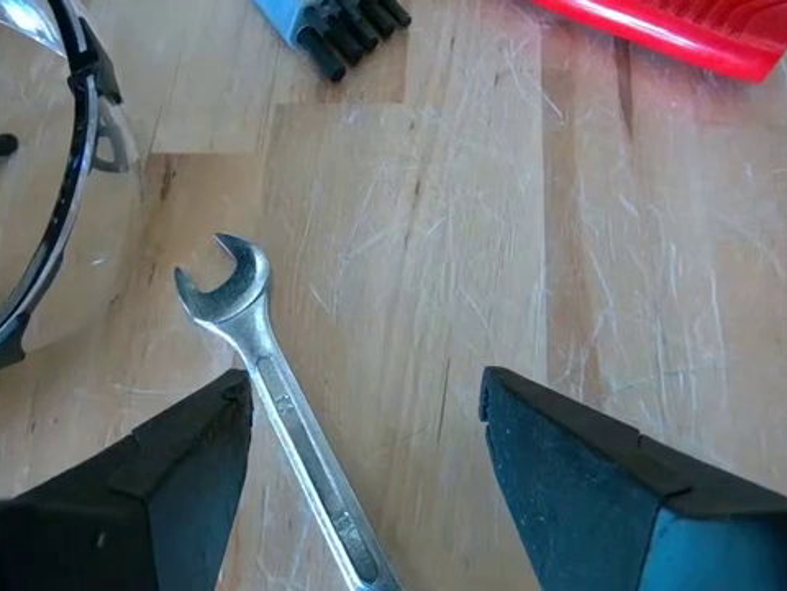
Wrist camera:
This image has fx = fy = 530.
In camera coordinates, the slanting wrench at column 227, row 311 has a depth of 15.6 centimetres.
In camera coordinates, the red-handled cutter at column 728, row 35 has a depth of 14.8 centimetres.
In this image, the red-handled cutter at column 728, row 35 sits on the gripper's right.
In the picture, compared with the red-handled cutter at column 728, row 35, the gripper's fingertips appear lower.
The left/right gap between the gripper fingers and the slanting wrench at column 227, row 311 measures 3.9 centimetres left.
